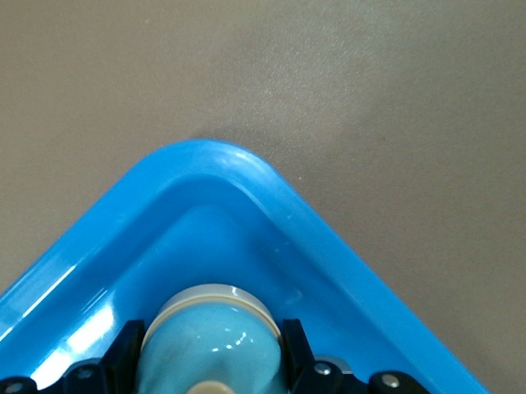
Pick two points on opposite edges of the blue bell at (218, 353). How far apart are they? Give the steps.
Real span: about 5.2 cm
Endpoints: (141, 353), (281, 353)
Apparent span = 281 - 141 = 140 px
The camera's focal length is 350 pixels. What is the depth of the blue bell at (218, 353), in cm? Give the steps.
Distance = focal length * real span / apparent span = 350 * 5.2 / 140 = 13.0 cm
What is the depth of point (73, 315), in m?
0.149
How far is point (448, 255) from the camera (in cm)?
16.3
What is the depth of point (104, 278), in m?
0.146
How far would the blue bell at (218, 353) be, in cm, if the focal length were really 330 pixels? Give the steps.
Distance = focal length * real span / apparent span = 330 * 5.2 / 140 = 12.3 cm
